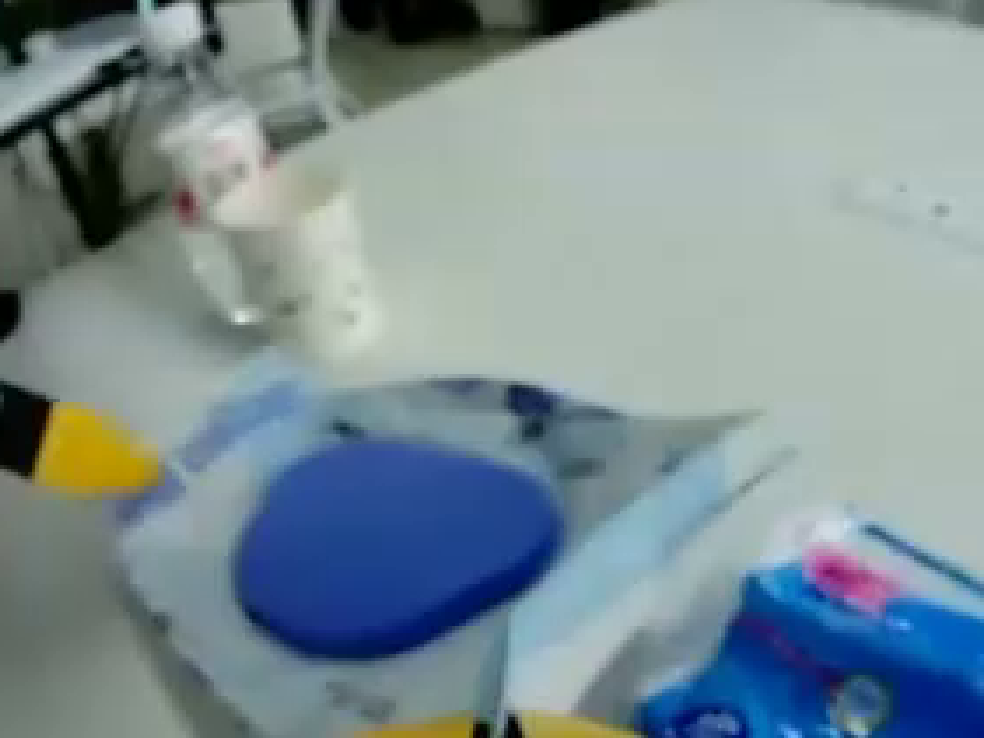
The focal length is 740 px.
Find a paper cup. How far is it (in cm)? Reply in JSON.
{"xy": [285, 225], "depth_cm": 30.3}
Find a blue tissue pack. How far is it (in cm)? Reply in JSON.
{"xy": [894, 725], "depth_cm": 15.8}
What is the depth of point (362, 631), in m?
0.180
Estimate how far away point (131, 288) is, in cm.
47.8
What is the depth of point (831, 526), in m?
0.227
